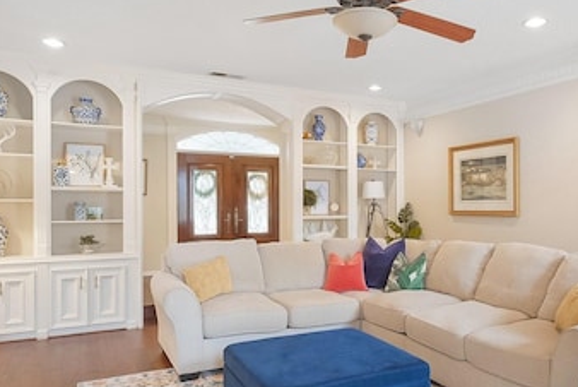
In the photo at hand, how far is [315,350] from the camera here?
282cm

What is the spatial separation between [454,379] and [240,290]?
201 cm

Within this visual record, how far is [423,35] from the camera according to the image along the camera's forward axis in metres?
3.92

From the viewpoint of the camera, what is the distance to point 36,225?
5.11m

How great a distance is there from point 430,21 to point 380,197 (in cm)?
390

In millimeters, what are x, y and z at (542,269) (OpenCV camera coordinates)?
(1771, 531, 3251)

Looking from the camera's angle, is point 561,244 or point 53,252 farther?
point 53,252

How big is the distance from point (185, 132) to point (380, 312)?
5316 mm

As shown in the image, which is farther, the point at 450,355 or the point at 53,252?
the point at 53,252

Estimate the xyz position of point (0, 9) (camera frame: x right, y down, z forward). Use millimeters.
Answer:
(-1959, -1272, 3886)

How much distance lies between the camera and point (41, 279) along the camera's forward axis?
5065 millimetres

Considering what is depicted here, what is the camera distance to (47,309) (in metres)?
5.07

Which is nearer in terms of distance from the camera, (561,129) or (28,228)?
(561,129)

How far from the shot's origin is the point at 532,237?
15.2 feet

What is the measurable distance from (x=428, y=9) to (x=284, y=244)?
2466 millimetres

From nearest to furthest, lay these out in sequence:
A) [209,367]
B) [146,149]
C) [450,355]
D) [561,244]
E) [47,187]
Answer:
[450,355]
[209,367]
[561,244]
[47,187]
[146,149]

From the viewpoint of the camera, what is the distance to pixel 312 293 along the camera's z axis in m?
4.31

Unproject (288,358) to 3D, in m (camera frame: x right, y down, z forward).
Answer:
(0.01, 0.89, 2.70)

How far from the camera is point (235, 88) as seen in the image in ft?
18.9

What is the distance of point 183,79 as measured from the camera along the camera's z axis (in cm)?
554

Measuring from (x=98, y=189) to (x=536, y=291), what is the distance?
4215 mm

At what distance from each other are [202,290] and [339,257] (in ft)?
4.20

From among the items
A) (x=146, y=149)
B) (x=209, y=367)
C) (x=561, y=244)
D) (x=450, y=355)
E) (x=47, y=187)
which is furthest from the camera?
(x=146, y=149)
